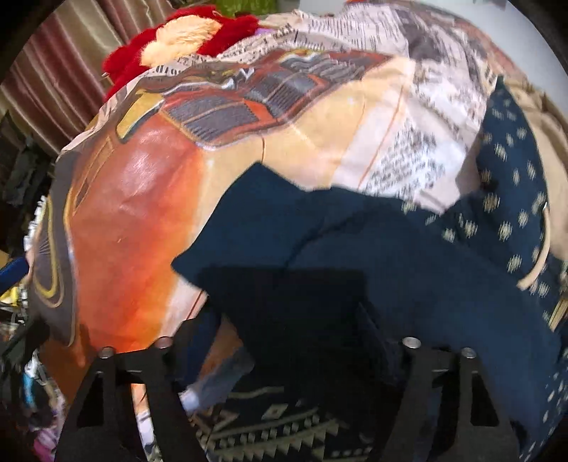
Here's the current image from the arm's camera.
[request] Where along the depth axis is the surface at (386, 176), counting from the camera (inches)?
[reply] 5.7 in
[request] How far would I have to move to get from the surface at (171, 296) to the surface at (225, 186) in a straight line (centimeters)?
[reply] 7.1 cm
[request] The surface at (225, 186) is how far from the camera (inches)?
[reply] 4.7 in
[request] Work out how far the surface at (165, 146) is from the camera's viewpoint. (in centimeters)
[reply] 10.4 cm
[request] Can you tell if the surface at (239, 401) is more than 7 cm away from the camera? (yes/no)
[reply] yes
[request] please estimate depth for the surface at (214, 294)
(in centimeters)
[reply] 10.5 cm
